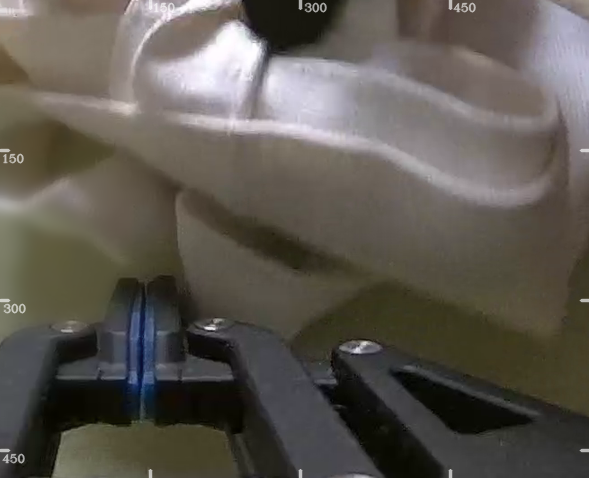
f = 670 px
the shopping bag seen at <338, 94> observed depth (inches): 5.1
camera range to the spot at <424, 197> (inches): 4.8
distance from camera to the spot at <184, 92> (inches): 5.2
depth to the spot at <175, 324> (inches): 4.7
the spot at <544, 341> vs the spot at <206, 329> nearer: spot at <206, 329>
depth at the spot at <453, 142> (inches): 4.9
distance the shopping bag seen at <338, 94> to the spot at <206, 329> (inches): 2.0
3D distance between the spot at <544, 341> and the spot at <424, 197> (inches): 2.0
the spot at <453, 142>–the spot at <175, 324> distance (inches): 2.4
